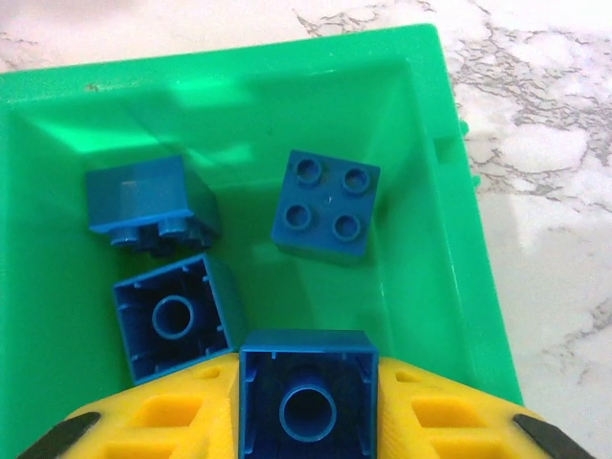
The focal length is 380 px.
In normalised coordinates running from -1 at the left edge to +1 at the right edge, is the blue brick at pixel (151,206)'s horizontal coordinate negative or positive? negative
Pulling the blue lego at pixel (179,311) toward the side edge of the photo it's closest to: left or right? left
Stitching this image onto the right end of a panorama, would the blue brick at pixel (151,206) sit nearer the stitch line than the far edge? yes
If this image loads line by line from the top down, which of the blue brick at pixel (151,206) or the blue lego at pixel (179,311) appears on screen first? the blue brick
